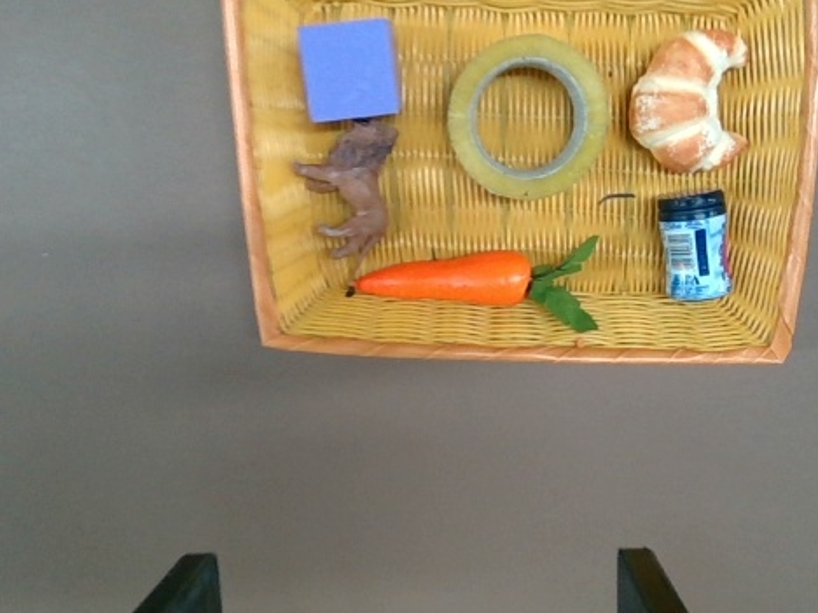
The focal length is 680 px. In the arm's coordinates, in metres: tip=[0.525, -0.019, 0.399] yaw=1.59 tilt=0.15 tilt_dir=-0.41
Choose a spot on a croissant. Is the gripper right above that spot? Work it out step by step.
Croissant: pixel (673, 112)
Spot straight below the gripper: (475, 274)
Error right in the picture ≈ 0.139 m
Error up in the picture ≈ 0.116 m
Picture right, in the arm's axes = (cos(yaw), sin(yaw)) = (cos(1.59), sin(1.59)) = (-0.019, 1.000)
Picture up, in the arm's axes = (-sin(yaw), cos(yaw)) = (-1.000, -0.019)
Move = error right × picture right + error up × picture up = 0.139 × (-0.019, 1.000) + 0.116 × (-1.000, -0.019) = (-0.119, 0.137) m
Goal = tip + move = (0.525, -0.019) + (-0.119, 0.137) = (0.406, 0.118) m
Length of the move = √((-0.119)² + 0.137²) = 0.181 m
Lined up (within 0.02 m)? 0.181 ≥ 0.02, so no
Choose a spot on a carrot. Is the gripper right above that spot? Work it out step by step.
Carrot: pixel (499, 278)
Spot straight below the gripper: (475, 274)
Error right in the picture ≈ 0.018 m
Error up in the picture ≈ -0.002 m
Picture right, in the arm's axes = (cos(yaw), sin(yaw)) = (cos(1.59), sin(1.59)) = (-0.019, 1.000)
Picture up, in the arm's axes = (-sin(yaw), cos(yaw)) = (-1.000, -0.019)
Move = error right × picture right + error up × picture up = 0.018 × (-0.019, 1.000) + (-0.002) × (-1.000, -0.019) = (0.002, 0.018) m
Goal = tip + move = (0.525, -0.019) + (0.002, 0.018) = (0.527, -0.001) m
Length of the move = √(0.002² + 0.018²) = 0.018 m
Lined up (within 0.02 m)? 0.018 < 0.02, so yes
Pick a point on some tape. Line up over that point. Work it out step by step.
Tape: pixel (549, 55)
Spot straight below the gripper: (475, 274)
Error right in the picture ≈ 0.053 m
Error up in the picture ≈ 0.155 m
Picture right, in the arm's axes = (cos(yaw), sin(yaw)) = (cos(1.59), sin(1.59)) = (-0.019, 1.000)
Picture up, in the arm's axes = (-sin(yaw), cos(yaw)) = (-1.000, -0.019)
Move = error right × picture right + error up × picture up = 0.053 × (-0.019, 1.000) + 0.155 × (-1.000, -0.019) = (-0.156, 0.050) m
Goal = tip + move = (0.525, -0.019) + (-0.156, 0.050) = (0.369, 0.031) m
Length of the move = √((-0.156)² + 0.050²) = 0.164 m
Lined up to begin with (within 0.02 m)? 0.164 ≥ 0.02, so no
